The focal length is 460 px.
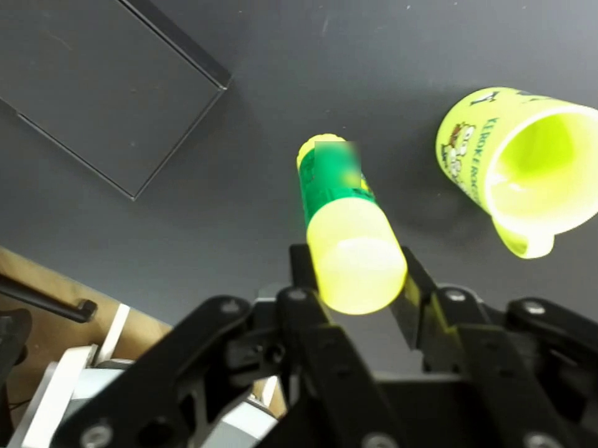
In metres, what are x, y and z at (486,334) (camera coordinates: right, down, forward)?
(0.042, 0.025, 0.105)

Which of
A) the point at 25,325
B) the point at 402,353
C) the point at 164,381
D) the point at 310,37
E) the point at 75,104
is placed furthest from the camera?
the point at 25,325

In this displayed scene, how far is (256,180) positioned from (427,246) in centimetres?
16.8

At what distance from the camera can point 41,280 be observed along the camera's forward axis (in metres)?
1.17

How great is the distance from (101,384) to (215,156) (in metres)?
0.60

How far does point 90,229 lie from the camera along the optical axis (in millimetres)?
397

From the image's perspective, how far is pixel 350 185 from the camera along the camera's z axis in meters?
0.18

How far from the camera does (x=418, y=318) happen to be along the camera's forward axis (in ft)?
0.46

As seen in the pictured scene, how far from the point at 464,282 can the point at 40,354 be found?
127.2cm

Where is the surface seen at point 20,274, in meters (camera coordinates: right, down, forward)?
(-0.732, 0.133, 1.157)

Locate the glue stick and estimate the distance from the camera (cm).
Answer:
(336, 177), 18.7 cm

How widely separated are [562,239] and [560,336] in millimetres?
369

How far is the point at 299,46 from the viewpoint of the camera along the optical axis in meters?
0.35

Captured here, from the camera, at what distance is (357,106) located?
369 millimetres

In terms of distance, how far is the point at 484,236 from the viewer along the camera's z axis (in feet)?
1.40

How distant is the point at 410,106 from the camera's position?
37.2 centimetres

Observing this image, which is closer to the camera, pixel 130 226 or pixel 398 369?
pixel 130 226

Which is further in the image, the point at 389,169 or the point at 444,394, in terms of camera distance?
the point at 389,169
